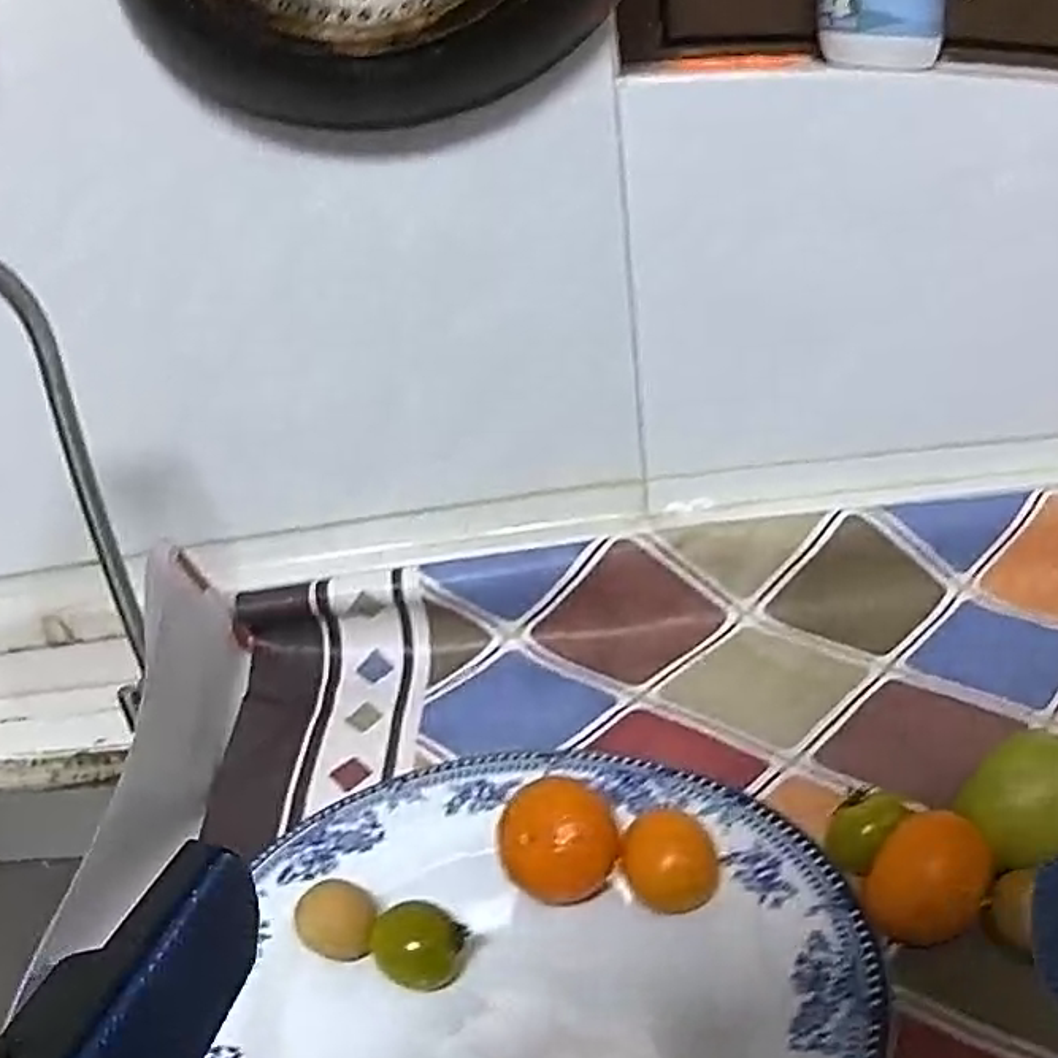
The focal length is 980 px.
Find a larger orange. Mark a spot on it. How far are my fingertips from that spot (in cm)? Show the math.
Where the fingertips would meet: at (641, 830), depth: about 13.1 cm
Larger orange: at (554, 833), depth: about 30.0 cm
Ahead = object depth - fingertip depth = 30.0 - 13.1 = 16.9 cm
Right of the fingertips: about -2.8 cm
Down from the fingertips: about 4.6 cm
Distance = sqrt(ahead^2 + right^2 + down^2) = sqrt(16.9^2 + (-2.8)^2 + 4.6^2) = 17.7 cm
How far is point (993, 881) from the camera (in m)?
0.282
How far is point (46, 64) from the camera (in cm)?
32.2
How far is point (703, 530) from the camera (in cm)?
45.3
